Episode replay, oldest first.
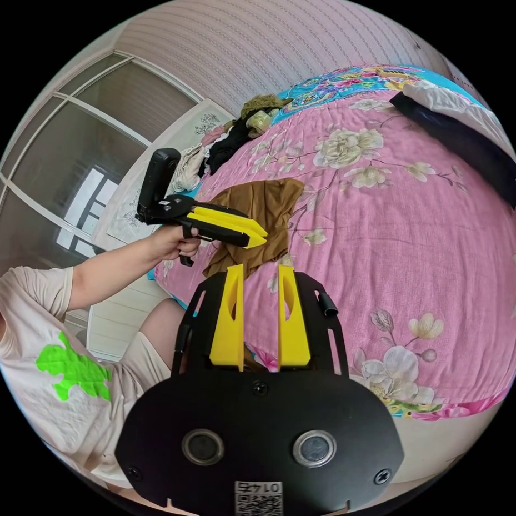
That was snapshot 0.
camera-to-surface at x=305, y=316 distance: 7.5 centimeters
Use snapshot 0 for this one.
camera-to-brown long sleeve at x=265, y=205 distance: 37.9 centimeters
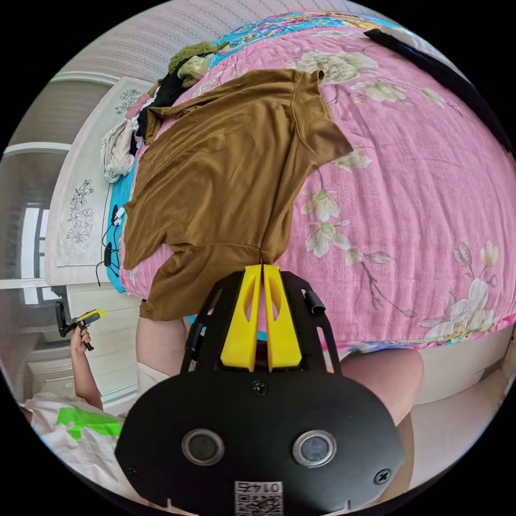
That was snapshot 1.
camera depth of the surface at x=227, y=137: 24.3 centimeters
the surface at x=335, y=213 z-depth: 16.1 centimeters
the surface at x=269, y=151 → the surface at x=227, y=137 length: 11.5 centimeters
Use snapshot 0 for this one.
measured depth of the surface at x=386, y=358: 12.6 centimeters
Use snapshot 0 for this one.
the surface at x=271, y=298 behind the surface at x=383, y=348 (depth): 14.0 centimeters
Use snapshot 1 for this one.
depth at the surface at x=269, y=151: 19.8 centimeters
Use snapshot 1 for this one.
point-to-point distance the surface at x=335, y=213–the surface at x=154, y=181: 46.8 centimeters
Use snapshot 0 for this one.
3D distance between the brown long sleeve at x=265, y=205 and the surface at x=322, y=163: 19.4 centimeters
